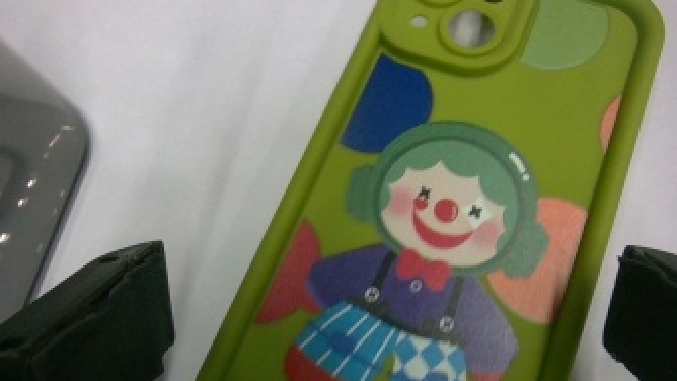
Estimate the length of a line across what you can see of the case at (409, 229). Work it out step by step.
Real size ≈ 7.5 cm
Edges: (286, 193), (594, 283)
Size in pixels = √((594 - 286)² + (283 - 193)²) = 321 px
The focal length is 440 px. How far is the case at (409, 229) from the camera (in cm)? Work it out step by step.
Depth = focal length · real size / size in pixels = 440 · 7.5 / 321 = 10.3 cm
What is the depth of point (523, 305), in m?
0.099
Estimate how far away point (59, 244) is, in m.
0.123
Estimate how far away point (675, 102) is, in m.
0.121
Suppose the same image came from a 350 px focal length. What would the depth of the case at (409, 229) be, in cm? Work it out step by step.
Depth = focal length · real size / size in pixels = 350 · 7.5 / 321 = 8.2 cm
